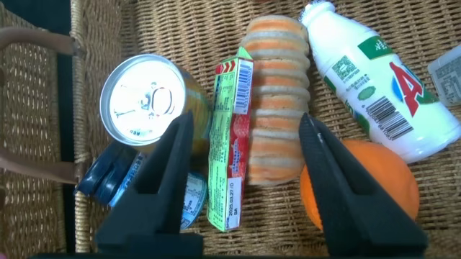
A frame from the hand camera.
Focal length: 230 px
<question>gripper aperture needed for the Hi-Chew stick at <230, 137>? In cm, please. A rough figure will do.</question>
<answer>3cm</answer>
<question>what length is the Hi-Chew stick at <230, 137>
In cm, please. A rough figure will do.</question>
<answer>13cm</answer>
<question>What is the distance between the white drink bottle at <381, 79> and the gold can at <144, 97>, measured point to point? In cm, please. A rough figure will do.</question>
<answer>16cm</answer>
